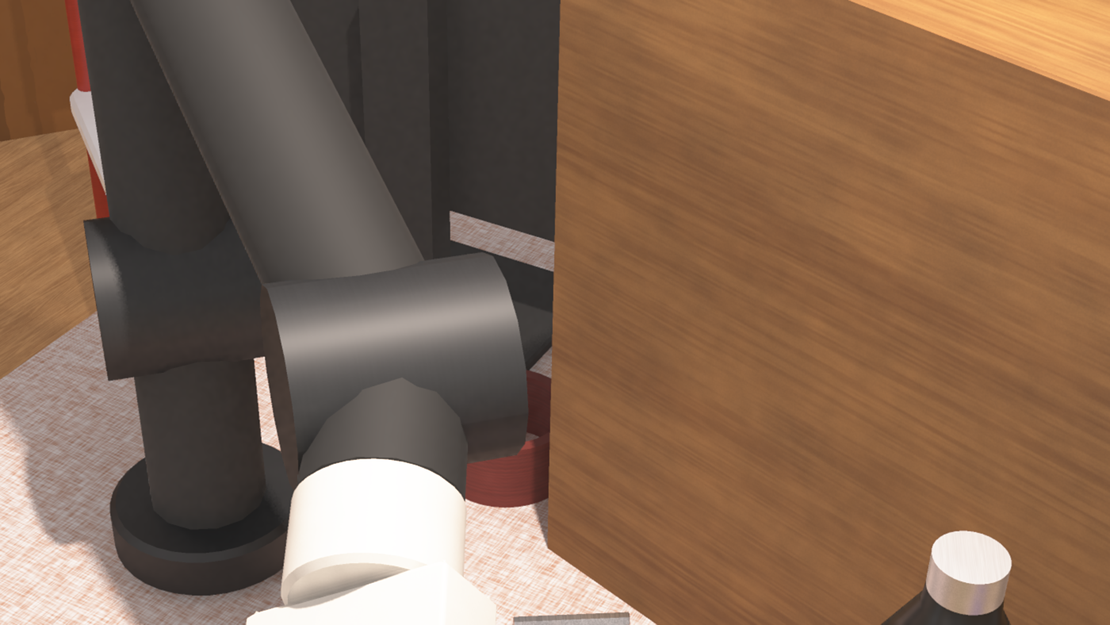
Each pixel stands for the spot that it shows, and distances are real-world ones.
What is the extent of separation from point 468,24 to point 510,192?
12.7 cm

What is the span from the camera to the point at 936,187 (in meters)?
0.785

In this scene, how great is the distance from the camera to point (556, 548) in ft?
3.687

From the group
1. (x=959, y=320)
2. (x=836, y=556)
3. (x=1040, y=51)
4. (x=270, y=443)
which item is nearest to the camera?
(x=1040, y=51)

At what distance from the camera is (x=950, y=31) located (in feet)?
2.478

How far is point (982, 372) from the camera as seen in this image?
0.808 metres

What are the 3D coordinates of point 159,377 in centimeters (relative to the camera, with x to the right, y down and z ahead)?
(-23.1, 3.8, 102.5)

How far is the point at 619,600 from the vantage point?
1094mm

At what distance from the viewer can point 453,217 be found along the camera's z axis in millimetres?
1469

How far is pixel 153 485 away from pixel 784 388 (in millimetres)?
413

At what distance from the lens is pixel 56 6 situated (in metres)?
3.302

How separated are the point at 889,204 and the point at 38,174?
274.2cm

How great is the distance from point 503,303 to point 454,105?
0.491m

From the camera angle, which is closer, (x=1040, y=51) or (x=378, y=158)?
(x=1040, y=51)

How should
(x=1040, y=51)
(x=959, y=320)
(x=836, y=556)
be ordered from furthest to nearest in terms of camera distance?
(x=836, y=556) → (x=959, y=320) → (x=1040, y=51)

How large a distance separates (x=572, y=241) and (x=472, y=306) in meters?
0.232

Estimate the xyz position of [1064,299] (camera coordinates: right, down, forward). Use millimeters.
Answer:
(220, -6, 758)

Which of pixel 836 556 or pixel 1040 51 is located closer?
pixel 1040 51

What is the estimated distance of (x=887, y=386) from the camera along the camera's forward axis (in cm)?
85.5

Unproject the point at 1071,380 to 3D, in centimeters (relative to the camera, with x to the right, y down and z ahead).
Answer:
(22.7, 3.0, 77.3)

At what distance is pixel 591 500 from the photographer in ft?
3.529

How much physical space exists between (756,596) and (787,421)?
0.129 meters
